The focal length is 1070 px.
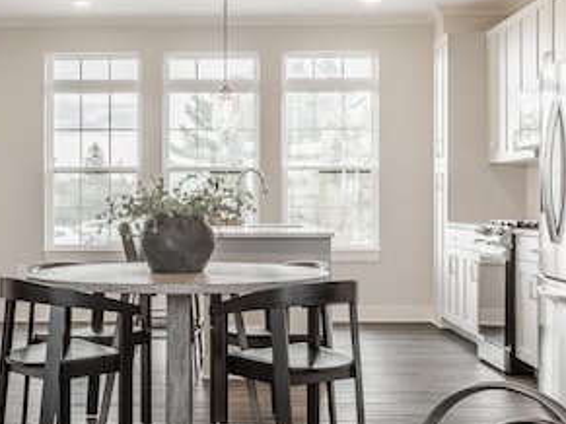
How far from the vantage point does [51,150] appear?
974 centimetres

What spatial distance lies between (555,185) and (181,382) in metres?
2.37

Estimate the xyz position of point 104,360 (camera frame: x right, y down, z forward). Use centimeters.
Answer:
(-73, 61, 434)

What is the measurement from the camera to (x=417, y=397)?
604 cm

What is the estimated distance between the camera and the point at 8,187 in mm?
9640

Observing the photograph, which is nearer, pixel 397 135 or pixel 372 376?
pixel 372 376

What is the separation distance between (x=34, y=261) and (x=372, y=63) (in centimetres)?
358

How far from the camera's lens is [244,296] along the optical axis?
3981 millimetres

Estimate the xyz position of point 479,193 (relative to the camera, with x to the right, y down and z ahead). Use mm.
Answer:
(1644, -153, 9079)

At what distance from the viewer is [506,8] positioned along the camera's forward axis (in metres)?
9.21

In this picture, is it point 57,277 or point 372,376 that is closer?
point 57,277

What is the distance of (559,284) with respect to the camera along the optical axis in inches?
216

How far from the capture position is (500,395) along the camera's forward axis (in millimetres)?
6130

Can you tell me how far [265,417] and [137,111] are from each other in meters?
4.97

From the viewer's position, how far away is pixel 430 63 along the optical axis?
32.3 feet

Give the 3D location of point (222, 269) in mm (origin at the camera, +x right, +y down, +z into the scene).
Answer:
(-271, 257, 4776)

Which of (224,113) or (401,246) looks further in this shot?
(401,246)

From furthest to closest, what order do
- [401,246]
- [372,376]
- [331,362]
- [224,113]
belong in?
[401,246]
[224,113]
[372,376]
[331,362]

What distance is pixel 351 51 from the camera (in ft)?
32.2

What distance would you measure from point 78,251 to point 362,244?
8.53 feet

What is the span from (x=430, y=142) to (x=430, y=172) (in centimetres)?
26

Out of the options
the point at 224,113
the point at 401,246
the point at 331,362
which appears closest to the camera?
the point at 331,362

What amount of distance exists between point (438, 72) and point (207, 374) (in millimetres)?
4123
